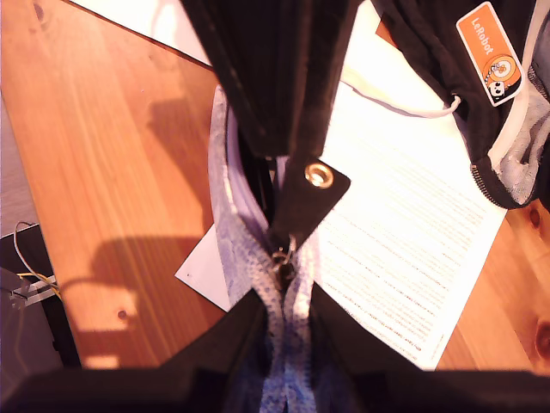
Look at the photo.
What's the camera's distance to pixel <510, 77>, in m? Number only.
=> 0.378
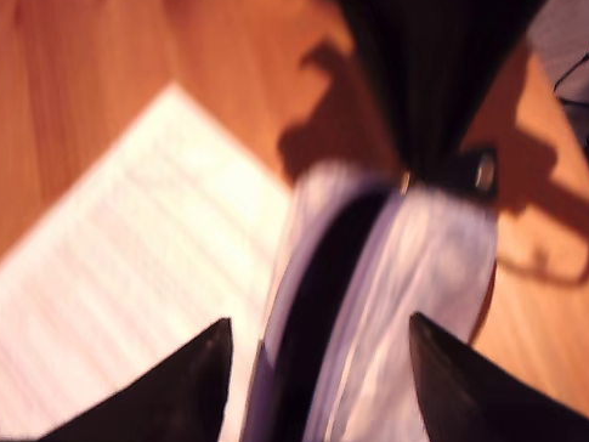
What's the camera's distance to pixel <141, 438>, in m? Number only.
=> 0.082
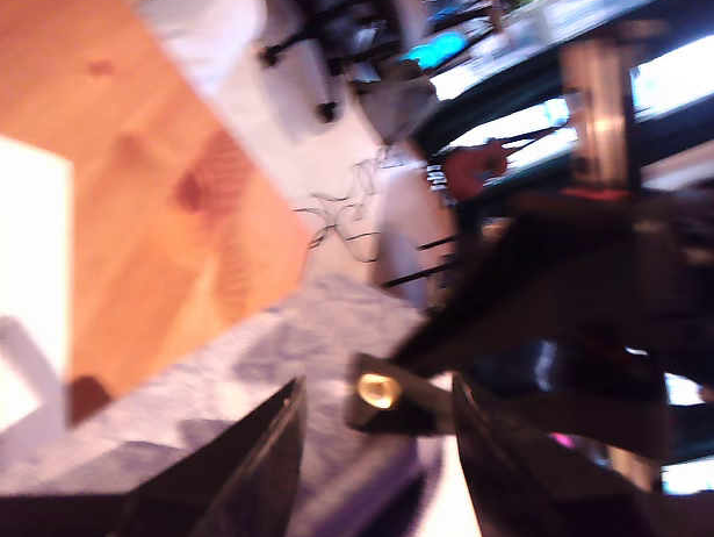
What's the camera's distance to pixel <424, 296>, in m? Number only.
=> 2.687
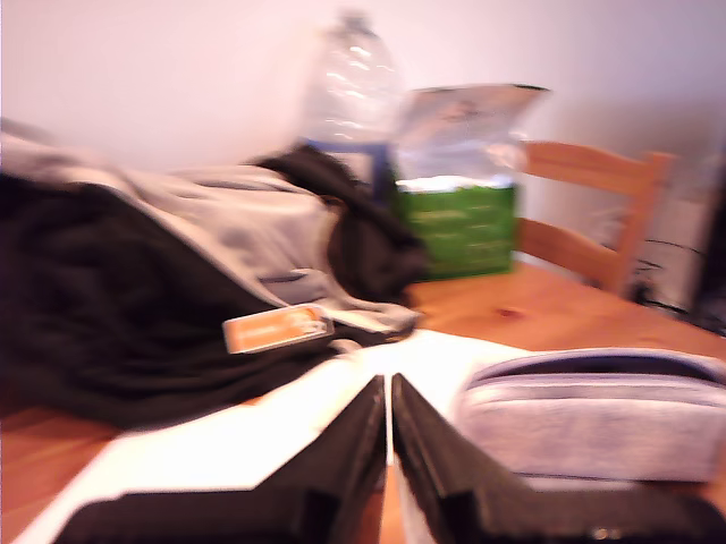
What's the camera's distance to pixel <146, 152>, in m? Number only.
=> 0.705
